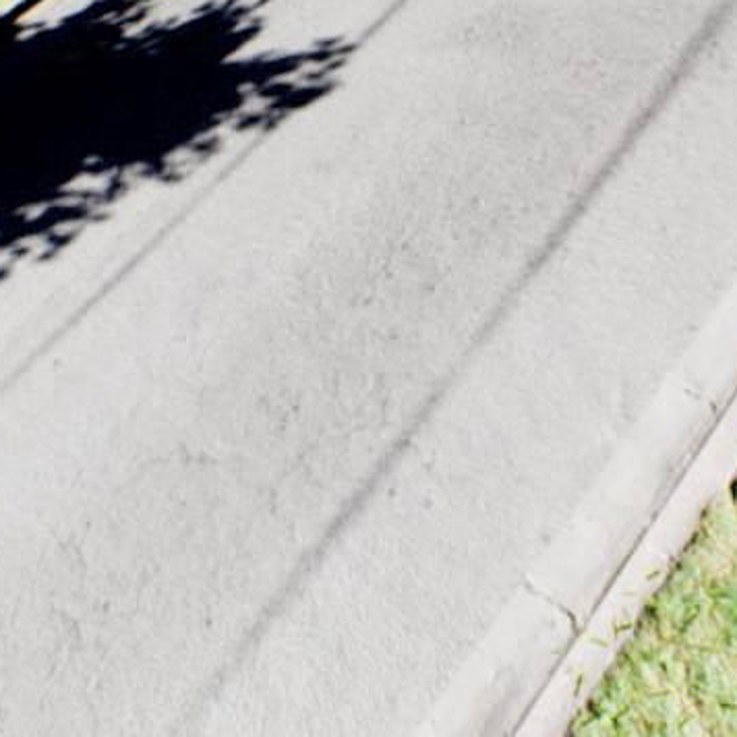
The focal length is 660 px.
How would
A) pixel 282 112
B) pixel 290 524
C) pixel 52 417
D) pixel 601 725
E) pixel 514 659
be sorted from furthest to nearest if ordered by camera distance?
1. pixel 282 112
2. pixel 52 417
3. pixel 290 524
4. pixel 514 659
5. pixel 601 725

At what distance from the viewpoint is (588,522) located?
11.6 ft

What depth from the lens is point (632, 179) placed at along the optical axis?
14.1ft

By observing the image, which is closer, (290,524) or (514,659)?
(514,659)

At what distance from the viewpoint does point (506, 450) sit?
3.80 m

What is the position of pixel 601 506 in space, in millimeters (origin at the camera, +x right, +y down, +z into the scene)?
(1210, 683, 3538)

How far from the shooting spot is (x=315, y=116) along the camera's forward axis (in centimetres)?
542

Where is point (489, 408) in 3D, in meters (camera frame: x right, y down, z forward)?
(0.71, 0.21, 3.92)

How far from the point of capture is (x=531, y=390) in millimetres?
3896

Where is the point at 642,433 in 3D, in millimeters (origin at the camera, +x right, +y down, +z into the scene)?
(1487, 330, 3619)

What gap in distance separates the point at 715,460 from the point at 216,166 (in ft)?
14.1

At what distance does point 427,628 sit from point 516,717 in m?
0.54

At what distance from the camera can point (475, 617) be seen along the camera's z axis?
3.51 metres

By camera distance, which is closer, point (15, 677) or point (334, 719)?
point (334, 719)

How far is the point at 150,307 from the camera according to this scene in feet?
16.4

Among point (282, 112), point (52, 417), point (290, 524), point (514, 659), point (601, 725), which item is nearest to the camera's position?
point (601, 725)

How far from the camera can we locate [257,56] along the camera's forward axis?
6035mm

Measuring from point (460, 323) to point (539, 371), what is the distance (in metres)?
0.59

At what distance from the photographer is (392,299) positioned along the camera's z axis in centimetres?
443

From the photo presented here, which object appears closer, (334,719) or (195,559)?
(334,719)

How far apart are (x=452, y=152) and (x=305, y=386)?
2088 mm

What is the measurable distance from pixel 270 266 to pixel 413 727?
2.95 meters

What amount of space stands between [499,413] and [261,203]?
256cm
